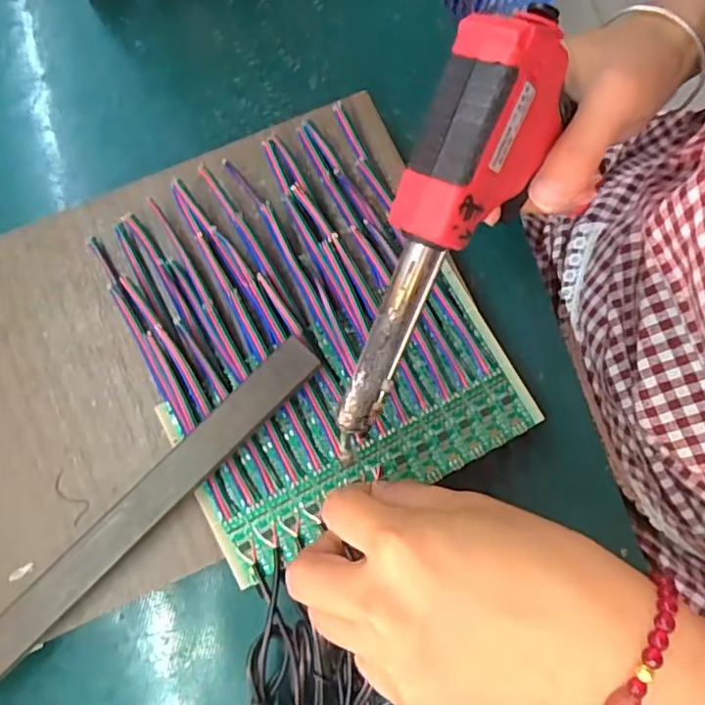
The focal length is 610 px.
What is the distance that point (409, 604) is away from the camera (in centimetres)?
20.3

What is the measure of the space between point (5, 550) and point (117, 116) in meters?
0.25

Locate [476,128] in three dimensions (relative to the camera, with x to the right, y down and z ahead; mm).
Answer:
(44, -80, 216)

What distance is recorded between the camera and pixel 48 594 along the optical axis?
268mm

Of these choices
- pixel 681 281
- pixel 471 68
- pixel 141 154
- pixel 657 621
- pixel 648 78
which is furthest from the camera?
pixel 141 154

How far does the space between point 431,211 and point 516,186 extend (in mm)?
52

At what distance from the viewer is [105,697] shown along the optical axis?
0.30 meters

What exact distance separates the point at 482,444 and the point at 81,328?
210mm

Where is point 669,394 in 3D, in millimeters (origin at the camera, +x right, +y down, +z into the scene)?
(168, 22, 322)

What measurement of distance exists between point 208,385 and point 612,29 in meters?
0.25

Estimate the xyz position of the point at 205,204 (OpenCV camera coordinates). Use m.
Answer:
(-0.080, -0.080, 0.328)

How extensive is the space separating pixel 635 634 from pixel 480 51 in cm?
20.2

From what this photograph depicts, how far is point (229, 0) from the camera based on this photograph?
0.39 meters

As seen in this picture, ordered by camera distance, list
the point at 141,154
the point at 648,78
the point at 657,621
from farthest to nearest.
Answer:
the point at 141,154 → the point at 648,78 → the point at 657,621

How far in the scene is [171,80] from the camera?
0.38 m

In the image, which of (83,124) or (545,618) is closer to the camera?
(545,618)

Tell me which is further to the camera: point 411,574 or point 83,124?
point 83,124

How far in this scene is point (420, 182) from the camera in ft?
0.75

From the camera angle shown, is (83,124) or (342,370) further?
(83,124)

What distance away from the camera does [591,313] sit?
38.5 cm

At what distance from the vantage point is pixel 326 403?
301mm

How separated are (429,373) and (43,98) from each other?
0.29 meters

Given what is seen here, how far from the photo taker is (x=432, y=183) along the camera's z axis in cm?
22.6
